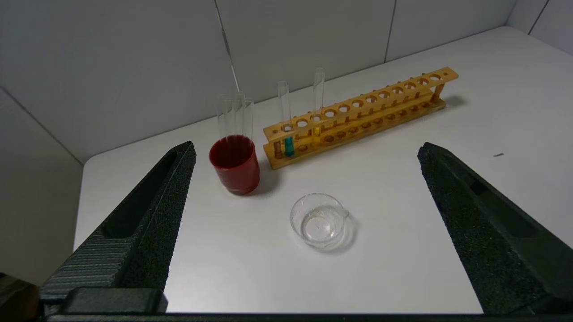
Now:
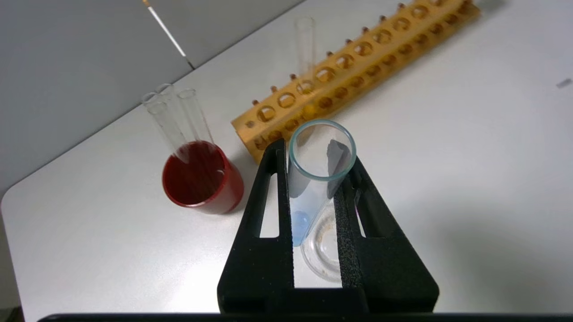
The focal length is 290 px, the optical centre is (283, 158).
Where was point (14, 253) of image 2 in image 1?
[80, 195]
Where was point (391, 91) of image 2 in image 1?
[376, 141]
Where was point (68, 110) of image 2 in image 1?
[155, 108]
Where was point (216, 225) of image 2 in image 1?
[232, 201]
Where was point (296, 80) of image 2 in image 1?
[310, 113]
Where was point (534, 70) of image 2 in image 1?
[478, 145]
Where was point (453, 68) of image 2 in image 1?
[423, 134]
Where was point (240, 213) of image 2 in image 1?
[250, 197]
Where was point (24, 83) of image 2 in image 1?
[142, 83]
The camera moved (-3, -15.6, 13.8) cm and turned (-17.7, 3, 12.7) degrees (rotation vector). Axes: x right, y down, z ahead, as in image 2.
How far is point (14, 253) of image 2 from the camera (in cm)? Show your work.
In image 1: (80, 195)
Lens distortion: small
Without the rotation = (80, 195) rotated by (17.7, -3, -12.7) degrees = (64, 152)
Disparity in y = 152 − 253 = -101 px
Pixels from centre = 152 − 158 = -6 px
Depth = (focal length × move down − pixels from centre × move ahead) / disparity = (290 × (-15.6) − (-6) × 13.8) / (-101) = (-4524 − (-82.8)) / (-101) = -4441.2 / (-101) = 44.0 cm
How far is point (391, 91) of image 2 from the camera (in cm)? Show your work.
In image 1: (376, 141)
Lens distortion: small
Without the rotation = (376, 141) rotated by (17.7, -3, -12.7) degrees = (350, 28)
Disparity in y = 28 − 91 = -63 px
Pixels from centre = 28 − 158 = -130 px
Depth = (focal length × move down − pixels from centre × move ahead) / disparity = (290 × (-15.6) − (-130) × 13.8) / (-63) = (-4524 − (-1794)) / (-63) = -2730 / (-63) = 43.3 cm
